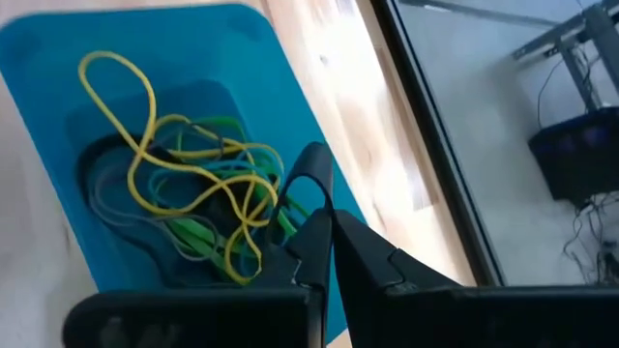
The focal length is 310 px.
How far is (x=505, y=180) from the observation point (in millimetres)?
1958

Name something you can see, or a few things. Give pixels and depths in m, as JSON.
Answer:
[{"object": "bin", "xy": [58, 58], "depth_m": 0.139}]

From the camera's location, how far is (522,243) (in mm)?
1865

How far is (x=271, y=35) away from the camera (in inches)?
7.24

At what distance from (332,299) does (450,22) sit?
2.490 m

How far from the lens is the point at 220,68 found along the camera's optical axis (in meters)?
0.217

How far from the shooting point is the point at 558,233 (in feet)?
6.818

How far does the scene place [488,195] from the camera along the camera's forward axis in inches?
72.12

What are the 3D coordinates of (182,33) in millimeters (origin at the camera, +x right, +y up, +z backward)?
(-71, 78, -177)

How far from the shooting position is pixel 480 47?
2274 mm

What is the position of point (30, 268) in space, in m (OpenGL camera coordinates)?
(-0.139, -0.048, -0.156)

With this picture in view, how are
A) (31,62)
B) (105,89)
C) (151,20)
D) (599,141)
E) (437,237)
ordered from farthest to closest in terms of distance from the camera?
(599,141) > (437,237) > (105,89) > (151,20) > (31,62)

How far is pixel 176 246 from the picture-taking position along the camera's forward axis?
0.182 m

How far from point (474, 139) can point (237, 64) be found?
6.605 feet

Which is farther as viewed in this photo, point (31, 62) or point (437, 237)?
point (437, 237)

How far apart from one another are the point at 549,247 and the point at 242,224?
2.436 m

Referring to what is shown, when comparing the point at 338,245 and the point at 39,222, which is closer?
the point at 338,245

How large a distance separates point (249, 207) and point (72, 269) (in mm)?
97
